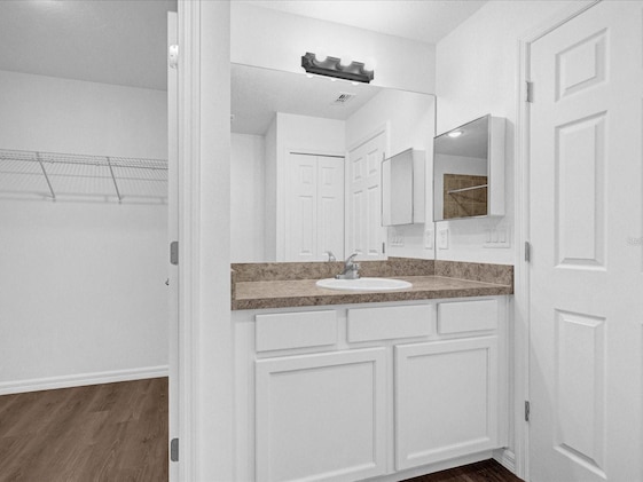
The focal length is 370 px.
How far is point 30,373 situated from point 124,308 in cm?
77

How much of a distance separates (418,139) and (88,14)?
204 cm

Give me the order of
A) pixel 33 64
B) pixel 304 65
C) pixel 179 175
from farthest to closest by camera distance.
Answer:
pixel 33 64
pixel 304 65
pixel 179 175

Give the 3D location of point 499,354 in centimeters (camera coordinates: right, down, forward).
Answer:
(83, 53, 181)

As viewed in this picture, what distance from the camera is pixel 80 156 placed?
9.14ft

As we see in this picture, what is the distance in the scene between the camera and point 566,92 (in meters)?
1.58

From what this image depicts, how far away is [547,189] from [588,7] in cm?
70

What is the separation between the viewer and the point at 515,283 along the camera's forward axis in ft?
5.95

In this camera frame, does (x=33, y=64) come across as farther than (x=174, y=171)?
Yes

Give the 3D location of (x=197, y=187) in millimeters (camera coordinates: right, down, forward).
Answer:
(-413, -179, 1226)

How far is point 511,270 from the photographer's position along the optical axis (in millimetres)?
1822

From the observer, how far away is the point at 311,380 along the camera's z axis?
1.44 m

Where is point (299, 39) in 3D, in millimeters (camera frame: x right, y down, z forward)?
(-122, -1110, 2055)

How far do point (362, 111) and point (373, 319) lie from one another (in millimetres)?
1275

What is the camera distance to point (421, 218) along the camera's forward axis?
233 cm

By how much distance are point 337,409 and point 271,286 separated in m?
0.61

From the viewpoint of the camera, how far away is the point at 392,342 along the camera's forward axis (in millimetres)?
1587

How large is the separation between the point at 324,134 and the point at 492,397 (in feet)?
5.23

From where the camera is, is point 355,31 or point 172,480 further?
point 355,31

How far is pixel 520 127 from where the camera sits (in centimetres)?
177

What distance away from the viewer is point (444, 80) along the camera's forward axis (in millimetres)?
2293

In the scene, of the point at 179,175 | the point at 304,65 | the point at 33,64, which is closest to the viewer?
the point at 179,175

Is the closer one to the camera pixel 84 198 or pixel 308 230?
pixel 308 230
